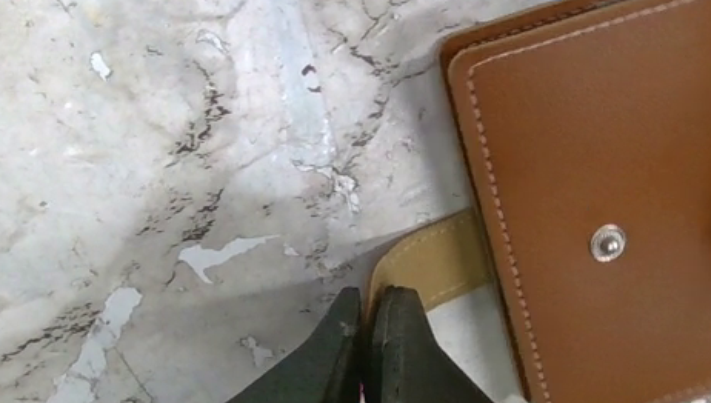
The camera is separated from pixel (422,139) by 153 millimetres.
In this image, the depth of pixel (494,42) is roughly 138 millimetres.
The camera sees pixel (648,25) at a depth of 141 millimetres.
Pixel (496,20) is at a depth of 149 millimetres.
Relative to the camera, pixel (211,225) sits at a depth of 145 millimetres.
